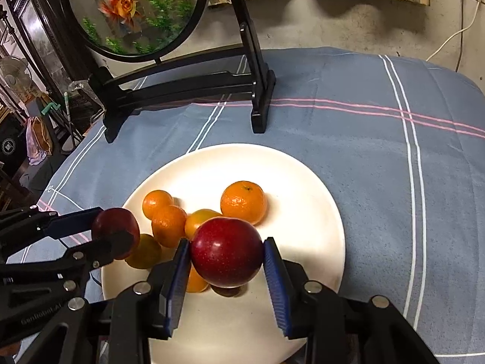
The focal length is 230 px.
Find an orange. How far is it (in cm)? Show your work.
Pixel: (243, 198)
Edge pixels: (222, 194), (267, 207)
Size in the image = √((267 - 222)² + (207 - 194)²) = 47 px
Physical size ≈ 4.5 cm
Distance from the camera = focal length × physical size / size in the image = 230 × 4.5 / 47 = 22.0 cm
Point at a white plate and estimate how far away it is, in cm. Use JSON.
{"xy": [224, 339], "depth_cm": 17.5}
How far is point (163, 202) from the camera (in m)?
0.25
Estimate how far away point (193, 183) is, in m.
0.29
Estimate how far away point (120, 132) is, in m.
0.47
